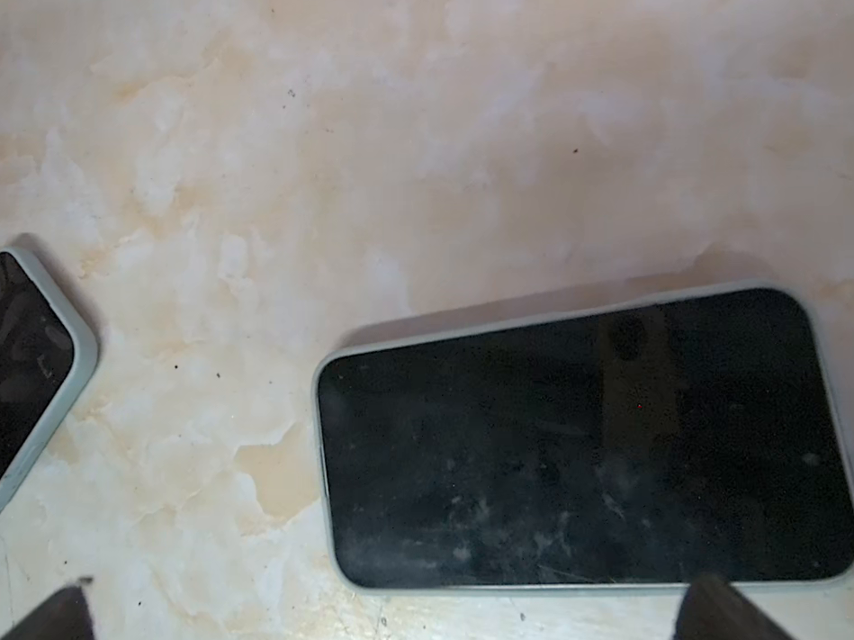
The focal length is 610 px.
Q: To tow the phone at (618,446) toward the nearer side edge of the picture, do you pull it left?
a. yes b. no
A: b.
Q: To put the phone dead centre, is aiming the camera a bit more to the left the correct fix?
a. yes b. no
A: b.
